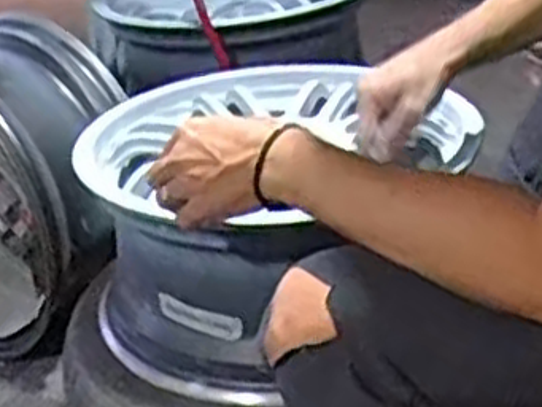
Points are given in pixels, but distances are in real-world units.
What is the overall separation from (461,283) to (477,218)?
0.046 meters

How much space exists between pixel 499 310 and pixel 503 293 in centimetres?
1.5

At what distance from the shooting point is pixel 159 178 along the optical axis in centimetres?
81.3

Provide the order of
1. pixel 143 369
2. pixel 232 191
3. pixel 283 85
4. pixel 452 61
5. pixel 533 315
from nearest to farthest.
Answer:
pixel 533 315
pixel 232 191
pixel 452 61
pixel 143 369
pixel 283 85

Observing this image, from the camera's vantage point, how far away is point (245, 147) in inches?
30.09

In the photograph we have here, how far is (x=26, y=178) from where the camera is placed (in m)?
1.192

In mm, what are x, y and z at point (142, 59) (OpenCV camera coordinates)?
(-175, -196, 1388)

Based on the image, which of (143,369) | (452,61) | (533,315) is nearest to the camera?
(533,315)

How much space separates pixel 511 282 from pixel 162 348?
1.515 ft

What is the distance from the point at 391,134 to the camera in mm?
910

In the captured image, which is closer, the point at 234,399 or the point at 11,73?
the point at 234,399

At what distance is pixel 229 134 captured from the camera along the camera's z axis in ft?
2.554

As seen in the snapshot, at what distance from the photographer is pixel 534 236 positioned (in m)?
0.610

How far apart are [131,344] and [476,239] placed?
49.2cm

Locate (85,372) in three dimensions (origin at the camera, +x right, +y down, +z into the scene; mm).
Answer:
(-187, 170, 1030)

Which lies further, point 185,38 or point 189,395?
point 185,38

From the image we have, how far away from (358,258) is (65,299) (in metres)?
0.732

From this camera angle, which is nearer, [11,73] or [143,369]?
[143,369]

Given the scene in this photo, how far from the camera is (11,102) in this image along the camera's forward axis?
125.4 centimetres

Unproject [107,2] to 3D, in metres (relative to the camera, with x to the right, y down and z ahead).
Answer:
(-0.241, -0.296, 1.498)

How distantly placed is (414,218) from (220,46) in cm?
68.7

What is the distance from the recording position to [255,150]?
756 mm

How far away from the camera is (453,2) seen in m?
2.471
